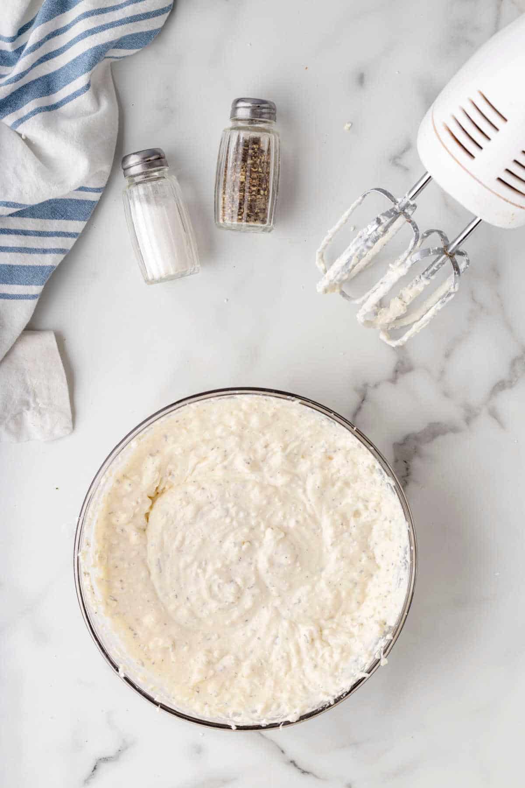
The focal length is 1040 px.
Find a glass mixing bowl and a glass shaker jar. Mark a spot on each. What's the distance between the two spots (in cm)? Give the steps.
Glass mixing bowl: pixel (90, 591), depth ~ 75.3 cm
Glass shaker jar: pixel (158, 217), depth ~ 75.0 cm
Difference across the image ~ 27.5 cm
Depth difference = 75.3 - 75.0 = 0.3 cm
Distance = sqrt(difference across the image**2 + depth difference**2) = sqrt(27.5**2 + 0.3**2) = 27.5 cm
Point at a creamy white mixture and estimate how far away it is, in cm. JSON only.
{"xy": [250, 557], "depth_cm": 77.0}
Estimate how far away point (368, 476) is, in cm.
75.3
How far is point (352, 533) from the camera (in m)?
0.763
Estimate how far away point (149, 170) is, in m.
0.743
